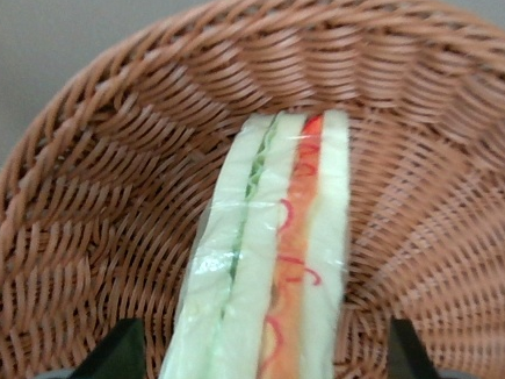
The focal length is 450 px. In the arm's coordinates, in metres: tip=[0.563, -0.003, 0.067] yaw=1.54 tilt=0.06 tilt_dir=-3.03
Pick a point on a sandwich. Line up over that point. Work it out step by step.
Sandwich: at (266, 308)
Where the gripper would land: (269, 329)
Gap right in the picture ≈ 0.001 m
Gap up in the picture ≈ 0.019 m
Picture right, in the arm's axes = (cos(yaw), sin(yaw)) = (cos(1.54), sin(1.54)) = (0.031, 1.000)
Picture up, in the arm's axes = (-sin(yaw), cos(yaw)) = (-1.000, 0.031)
Move = gap right × picture right + gap up × picture up = 0.001 × (0.031, 1.000) + 0.019 × (-1.000, 0.031) = (-0.019, 0.002) m
New position = tip + move = (0.563, -0.003) + (-0.019, 0.002) = (0.544, -0.001) m
Distance to move = √((-0.019)² + 0.002²) = 0.019 m
Lined up before moving (within 0.02 m)? 0.019 < 0.02, so yes
